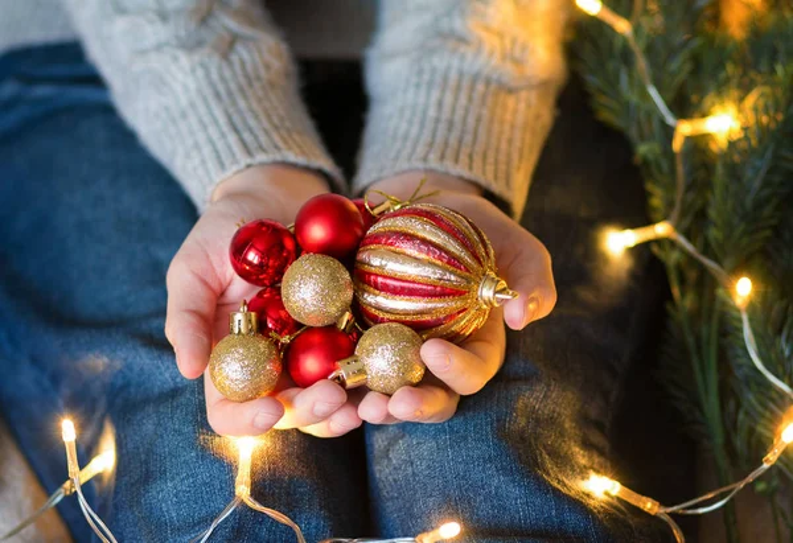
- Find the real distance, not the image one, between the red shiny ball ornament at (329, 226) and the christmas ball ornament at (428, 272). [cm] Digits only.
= 5.8
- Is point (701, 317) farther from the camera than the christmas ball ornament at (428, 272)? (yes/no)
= Yes.
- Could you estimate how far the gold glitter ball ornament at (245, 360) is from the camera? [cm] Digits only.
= 56.3
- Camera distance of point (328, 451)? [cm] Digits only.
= 64.8
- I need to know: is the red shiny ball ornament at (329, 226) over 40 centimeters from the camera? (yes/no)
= Yes.
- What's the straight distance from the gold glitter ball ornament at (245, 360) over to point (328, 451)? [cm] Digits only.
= 10.9
